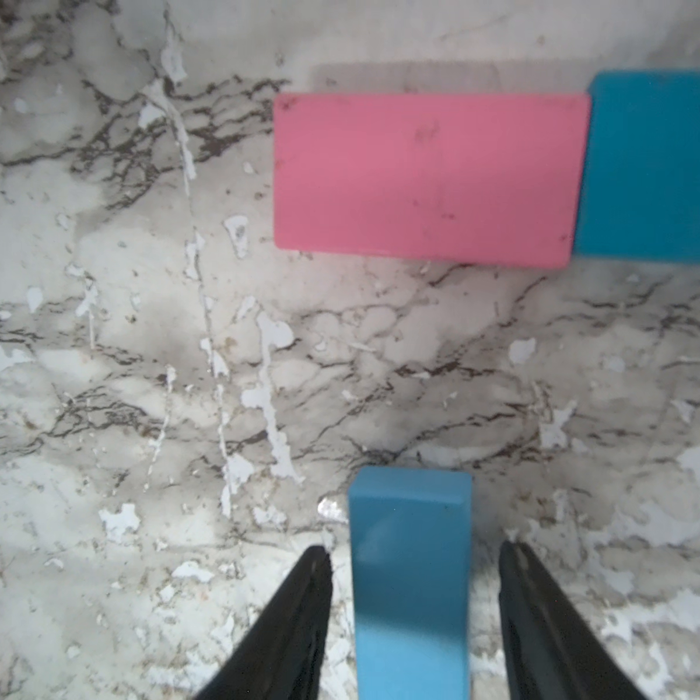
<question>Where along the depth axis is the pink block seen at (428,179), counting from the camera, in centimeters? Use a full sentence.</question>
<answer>From the lens, the pink block seen at (428,179) is about 7.6 centimeters away.</answer>
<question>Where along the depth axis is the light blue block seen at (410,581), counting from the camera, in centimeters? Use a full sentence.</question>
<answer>From the lens, the light blue block seen at (410,581) is about 9.1 centimeters away.</answer>
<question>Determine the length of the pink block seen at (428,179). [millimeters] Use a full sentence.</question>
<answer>Along its longest axis, the pink block seen at (428,179) measures 60 millimeters.</answer>
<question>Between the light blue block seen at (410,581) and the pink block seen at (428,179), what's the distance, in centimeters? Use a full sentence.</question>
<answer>The pink block seen at (428,179) lies at a distance from the light blue block seen at (410,581) of about 8.2 centimeters.</answer>
